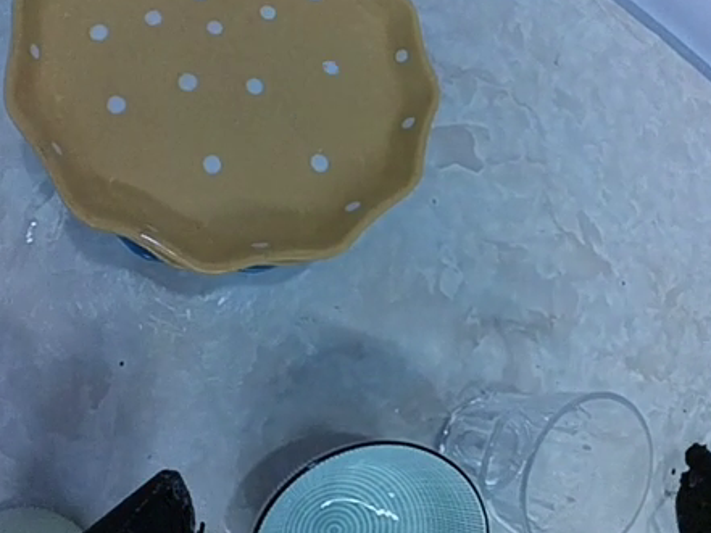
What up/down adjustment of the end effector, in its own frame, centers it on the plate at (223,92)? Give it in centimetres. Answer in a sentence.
You'd move 3.6 cm up.
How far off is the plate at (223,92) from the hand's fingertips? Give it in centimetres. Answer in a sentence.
That's about 19.1 cm.
